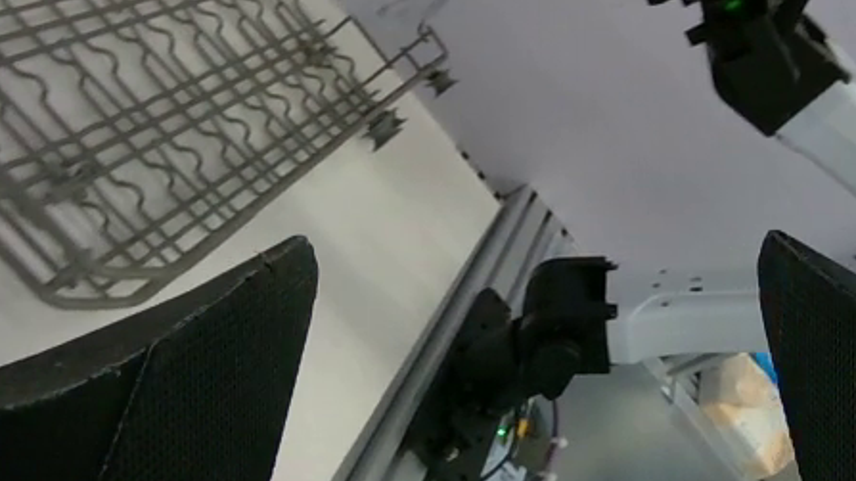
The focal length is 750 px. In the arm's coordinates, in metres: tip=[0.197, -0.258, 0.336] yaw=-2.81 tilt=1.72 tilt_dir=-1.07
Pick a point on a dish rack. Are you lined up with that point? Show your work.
Dish rack: pixel (129, 85)
Where the gripper would land, going straight down: below the picture
Offset right in the picture ~ -0.060 m
Offset up in the picture ~ 0.319 m
Picture right, in the arm's axes = (cos(yaw), sin(yaw)) = (cos(-2.81), sin(-2.81)) = (-0.946, -0.326)
Picture up, in the arm's axes = (-sin(yaw), cos(yaw)) = (0.326, -0.946)
Move = offset right * picture right + offset up * picture up = -0.060 * (-0.946, -0.326) + 0.319 * (0.326, -0.946) = (0.161, -0.282) m
New position = tip + move = (0.197, -0.258) + (0.161, -0.282) = (0.358, -0.540) m
Length of the move = sqrt(0.161**2 + (-0.282)**2) = 0.325 m
Lined up (within 0.02 m)? 0.325 >= 0.02, so no
